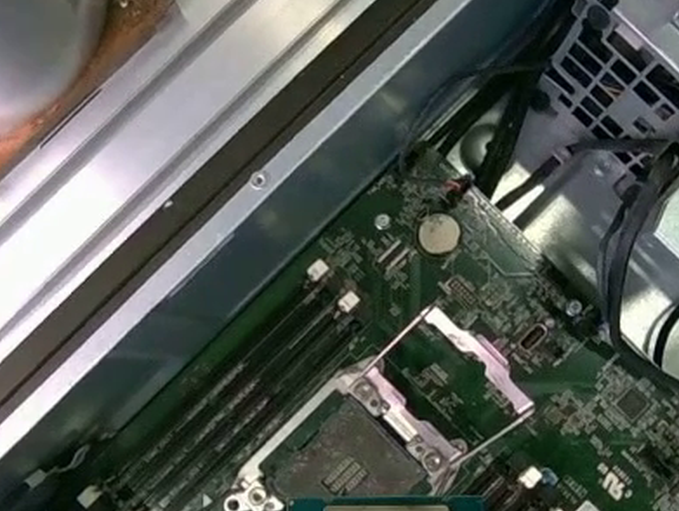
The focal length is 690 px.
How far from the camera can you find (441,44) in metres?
0.207

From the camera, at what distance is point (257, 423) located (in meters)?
0.322

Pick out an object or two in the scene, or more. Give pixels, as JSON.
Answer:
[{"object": "cpu cover", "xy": [469, 367]}]

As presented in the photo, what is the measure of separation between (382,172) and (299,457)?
0.467 feet

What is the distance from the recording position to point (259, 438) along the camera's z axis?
32.2 cm

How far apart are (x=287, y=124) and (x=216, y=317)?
0.140m

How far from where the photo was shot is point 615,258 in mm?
276

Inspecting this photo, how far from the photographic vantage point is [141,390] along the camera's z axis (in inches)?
12.65

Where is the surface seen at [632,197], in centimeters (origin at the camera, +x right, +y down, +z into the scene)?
(14.6, -2.9, 34.3)

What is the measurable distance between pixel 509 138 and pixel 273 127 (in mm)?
194

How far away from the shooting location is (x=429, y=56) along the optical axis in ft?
0.726

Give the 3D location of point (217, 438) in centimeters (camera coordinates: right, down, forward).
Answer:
(-5.8, 8.7, 32.2)

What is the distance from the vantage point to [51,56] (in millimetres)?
341

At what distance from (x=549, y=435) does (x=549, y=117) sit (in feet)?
0.531

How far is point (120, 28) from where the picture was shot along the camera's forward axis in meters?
0.367

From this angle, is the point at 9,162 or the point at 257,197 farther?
the point at 9,162

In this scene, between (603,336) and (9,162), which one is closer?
(603,336)
